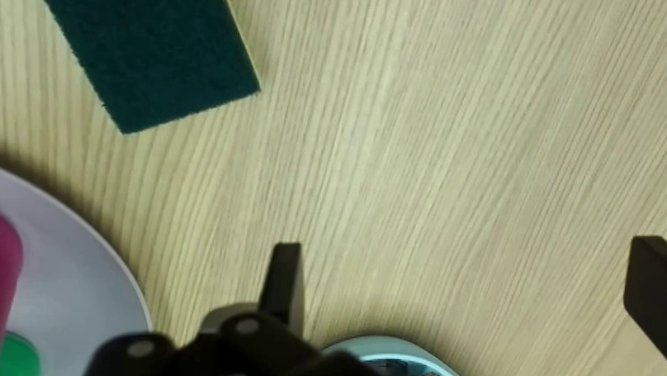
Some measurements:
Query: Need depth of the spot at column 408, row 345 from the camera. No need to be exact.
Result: 41 cm.
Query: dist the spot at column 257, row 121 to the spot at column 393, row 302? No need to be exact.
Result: 15 cm.
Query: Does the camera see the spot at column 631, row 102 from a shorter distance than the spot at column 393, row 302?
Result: Yes.
